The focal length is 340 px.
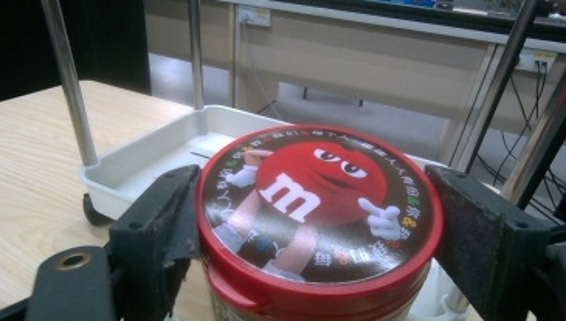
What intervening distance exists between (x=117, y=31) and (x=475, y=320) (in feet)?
5.330

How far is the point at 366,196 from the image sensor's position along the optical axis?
8.4 centimetres

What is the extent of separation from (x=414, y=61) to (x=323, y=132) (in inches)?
58.68

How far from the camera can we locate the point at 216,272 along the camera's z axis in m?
0.073

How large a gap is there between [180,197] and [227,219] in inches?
0.53

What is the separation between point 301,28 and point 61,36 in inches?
58.90

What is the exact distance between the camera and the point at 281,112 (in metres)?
2.266

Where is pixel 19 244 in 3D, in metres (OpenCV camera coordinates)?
(-0.250, 0.079, 0.314)

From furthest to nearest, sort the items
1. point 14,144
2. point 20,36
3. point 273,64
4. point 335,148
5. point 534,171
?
1. point 273,64
2. point 20,36
3. point 14,144
4. point 534,171
5. point 335,148

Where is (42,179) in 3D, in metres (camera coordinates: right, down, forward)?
(-0.292, 0.023, 0.404)

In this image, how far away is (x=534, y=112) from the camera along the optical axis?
131.9 centimetres

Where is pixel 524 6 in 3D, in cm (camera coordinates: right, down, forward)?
(18.3, -11.6, 25.5)

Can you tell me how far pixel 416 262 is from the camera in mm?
70

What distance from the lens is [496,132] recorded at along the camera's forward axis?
2.040m

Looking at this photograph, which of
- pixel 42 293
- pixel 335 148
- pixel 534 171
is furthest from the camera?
pixel 534 171

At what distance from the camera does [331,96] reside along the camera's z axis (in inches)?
101.63

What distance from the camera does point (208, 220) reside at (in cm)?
7.7

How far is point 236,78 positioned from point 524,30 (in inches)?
68.52

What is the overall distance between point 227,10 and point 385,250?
1899 millimetres

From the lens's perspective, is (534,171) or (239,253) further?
(534,171)

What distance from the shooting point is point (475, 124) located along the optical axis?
0.307 m

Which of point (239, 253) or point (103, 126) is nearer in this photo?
point (239, 253)

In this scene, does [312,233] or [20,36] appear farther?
[20,36]
